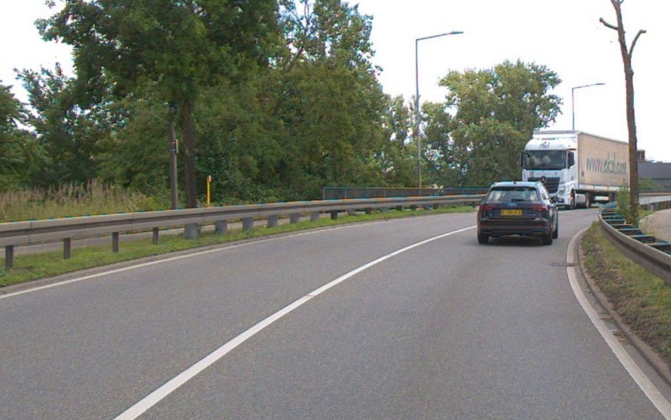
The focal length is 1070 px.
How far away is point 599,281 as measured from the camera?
51.1 ft

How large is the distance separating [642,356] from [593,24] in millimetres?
15936

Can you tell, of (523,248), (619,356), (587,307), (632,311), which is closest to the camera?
(619,356)

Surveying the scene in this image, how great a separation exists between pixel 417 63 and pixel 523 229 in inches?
1285

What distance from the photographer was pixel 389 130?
2151 inches

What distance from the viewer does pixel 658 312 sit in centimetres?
1123

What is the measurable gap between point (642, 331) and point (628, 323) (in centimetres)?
72

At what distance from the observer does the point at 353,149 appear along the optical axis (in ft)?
152

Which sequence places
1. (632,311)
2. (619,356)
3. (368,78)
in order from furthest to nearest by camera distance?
1. (368,78)
2. (632,311)
3. (619,356)

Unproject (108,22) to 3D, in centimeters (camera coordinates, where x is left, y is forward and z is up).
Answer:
(481, 2321, 380)

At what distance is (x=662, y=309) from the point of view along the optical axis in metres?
11.4

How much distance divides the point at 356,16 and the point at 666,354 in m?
40.8

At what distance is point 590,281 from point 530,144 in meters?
41.5

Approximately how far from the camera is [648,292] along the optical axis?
12.7m

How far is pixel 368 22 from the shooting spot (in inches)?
1914

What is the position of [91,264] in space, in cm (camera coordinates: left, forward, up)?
(383, 1738, -81)

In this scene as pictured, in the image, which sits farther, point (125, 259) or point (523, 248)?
point (523, 248)

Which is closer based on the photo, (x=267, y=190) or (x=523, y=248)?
(x=523, y=248)

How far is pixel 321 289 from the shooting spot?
1502 centimetres

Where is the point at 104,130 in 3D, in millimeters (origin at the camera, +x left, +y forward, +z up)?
(9672, 46172, 3223)

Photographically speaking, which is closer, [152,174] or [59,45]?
[59,45]

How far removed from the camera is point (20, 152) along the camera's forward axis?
33.6m

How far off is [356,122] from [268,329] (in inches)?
1403
